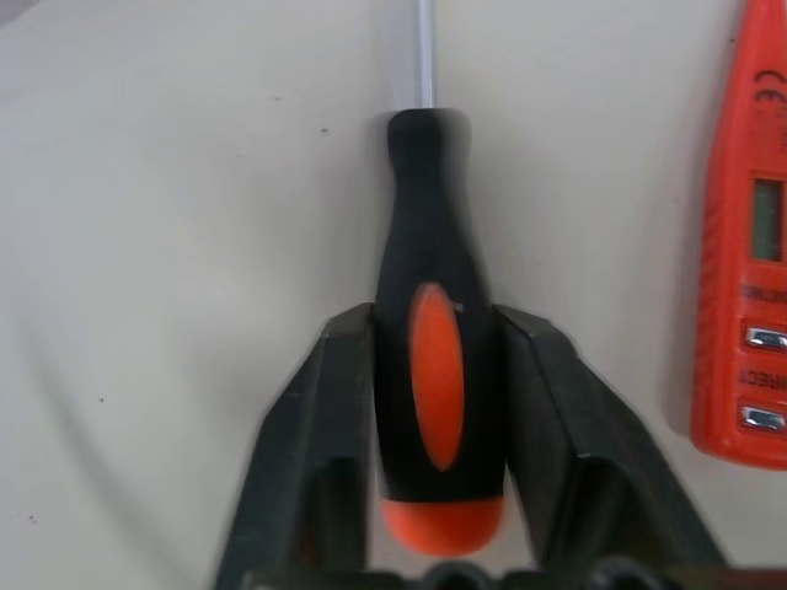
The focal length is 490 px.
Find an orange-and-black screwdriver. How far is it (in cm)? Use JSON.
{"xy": [437, 357], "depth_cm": 8.5}
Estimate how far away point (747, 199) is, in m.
0.091
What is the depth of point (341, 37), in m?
0.117
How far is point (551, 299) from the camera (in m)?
0.094
